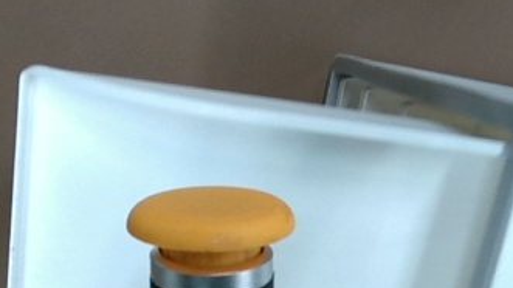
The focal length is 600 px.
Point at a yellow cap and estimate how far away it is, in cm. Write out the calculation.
Position in the image: (214, 228)
Edge pixels: (127, 228), (292, 228)
Apparent size = 292 − 127 = 165 px
True size ≈ 4.0 cm
Distance = focal length × true size ÷ apparent size = 600 × 4.0 ÷ 165 = 14.5 cm
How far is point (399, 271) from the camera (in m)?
0.276
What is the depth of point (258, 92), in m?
0.483
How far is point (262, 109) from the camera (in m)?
0.209
